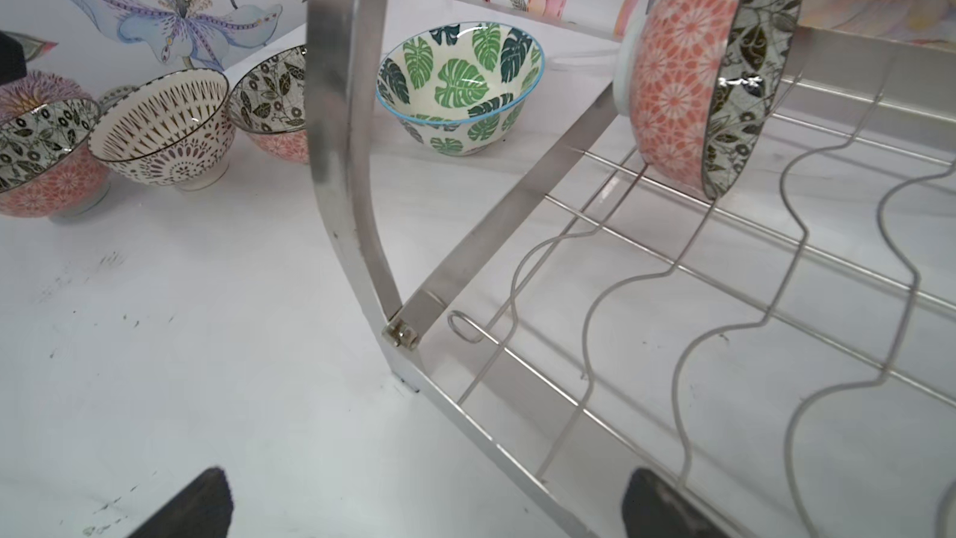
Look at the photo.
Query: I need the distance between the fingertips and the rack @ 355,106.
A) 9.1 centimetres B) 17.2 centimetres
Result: A) 9.1 centimetres
